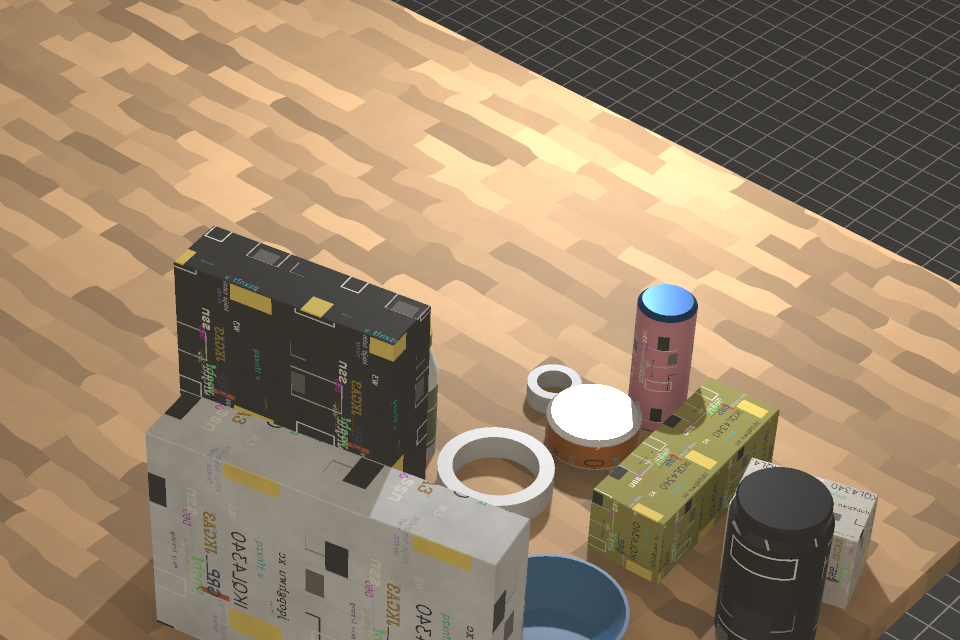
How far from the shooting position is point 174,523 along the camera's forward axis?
6.211 feet

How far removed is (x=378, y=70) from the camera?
263.8 cm

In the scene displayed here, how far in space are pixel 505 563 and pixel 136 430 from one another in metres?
0.52

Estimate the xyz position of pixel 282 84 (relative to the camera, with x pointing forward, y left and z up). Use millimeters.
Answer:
(2609, 212, 253)

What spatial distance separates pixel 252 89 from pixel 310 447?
840 millimetres

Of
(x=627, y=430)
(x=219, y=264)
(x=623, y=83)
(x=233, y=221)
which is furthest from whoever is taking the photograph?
(x=623, y=83)

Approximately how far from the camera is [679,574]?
204.2 cm

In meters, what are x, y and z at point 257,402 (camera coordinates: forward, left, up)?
(1.929, 0.177, -0.066)

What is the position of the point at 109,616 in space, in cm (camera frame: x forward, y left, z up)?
(197.8, 30.2, -24.2)

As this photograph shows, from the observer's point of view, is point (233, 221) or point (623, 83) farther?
point (623, 83)

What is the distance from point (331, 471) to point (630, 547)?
0.32 meters

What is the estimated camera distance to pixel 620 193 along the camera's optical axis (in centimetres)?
247.4

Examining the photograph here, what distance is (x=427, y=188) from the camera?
2468mm

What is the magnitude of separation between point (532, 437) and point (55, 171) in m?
0.63

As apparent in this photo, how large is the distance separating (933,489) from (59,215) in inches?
35.31

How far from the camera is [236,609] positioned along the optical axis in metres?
1.92

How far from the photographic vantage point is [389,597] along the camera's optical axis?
182.2cm

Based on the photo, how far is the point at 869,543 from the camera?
6.723ft

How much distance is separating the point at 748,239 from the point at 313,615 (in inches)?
29.14

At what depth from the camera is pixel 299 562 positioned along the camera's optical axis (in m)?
1.85

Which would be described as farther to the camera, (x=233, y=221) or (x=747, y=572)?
(x=233, y=221)

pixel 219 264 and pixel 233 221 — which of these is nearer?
pixel 219 264

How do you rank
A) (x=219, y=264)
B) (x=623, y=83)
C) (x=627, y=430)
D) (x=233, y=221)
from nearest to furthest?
(x=219, y=264), (x=627, y=430), (x=233, y=221), (x=623, y=83)
